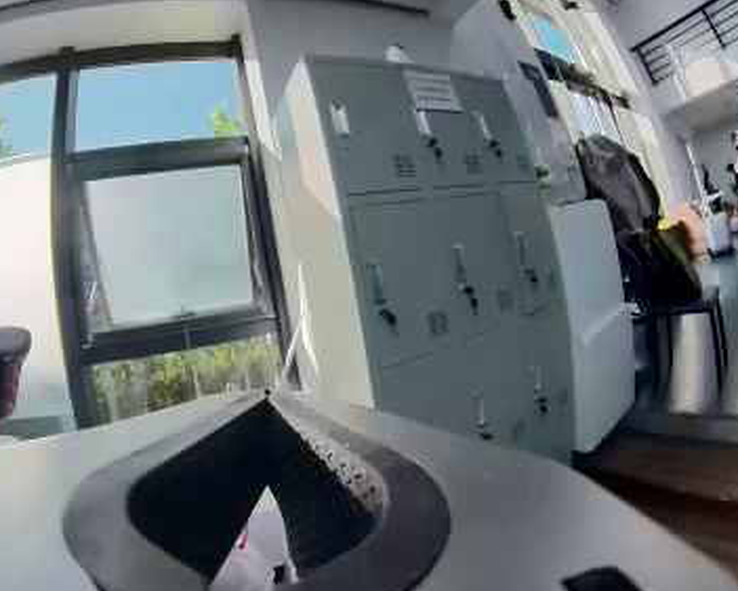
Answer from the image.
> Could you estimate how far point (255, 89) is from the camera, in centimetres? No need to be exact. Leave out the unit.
118
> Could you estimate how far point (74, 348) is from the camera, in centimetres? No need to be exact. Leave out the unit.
95
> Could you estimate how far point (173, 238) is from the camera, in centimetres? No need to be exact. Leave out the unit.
125
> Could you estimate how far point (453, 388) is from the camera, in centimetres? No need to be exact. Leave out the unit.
95
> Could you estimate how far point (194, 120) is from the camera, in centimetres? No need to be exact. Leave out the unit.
122
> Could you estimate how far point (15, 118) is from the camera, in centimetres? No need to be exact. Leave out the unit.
76
